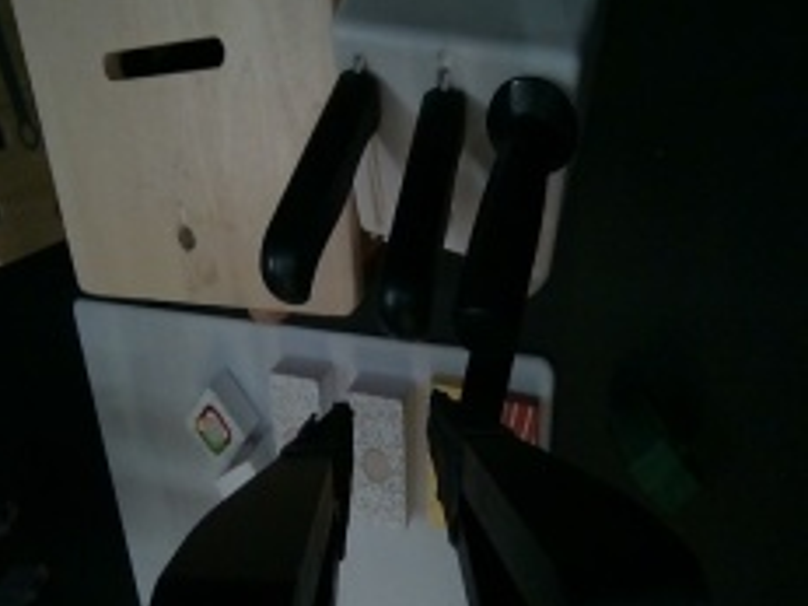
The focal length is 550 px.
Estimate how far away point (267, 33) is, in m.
0.184
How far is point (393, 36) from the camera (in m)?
0.146
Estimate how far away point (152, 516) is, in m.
0.496
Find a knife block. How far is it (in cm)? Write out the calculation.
Pixel: (442, 180)
Endpoints: (338, 89), (574, 141)
Span in pixels = √((574 − 338)² + (141 − 89)²) = 242 px
Actual span ≈ 6.3 cm
Distance from the camera = focal length × actual span ÷ span in pixels = 550 × 6.3 ÷ 242 = 14.3 cm
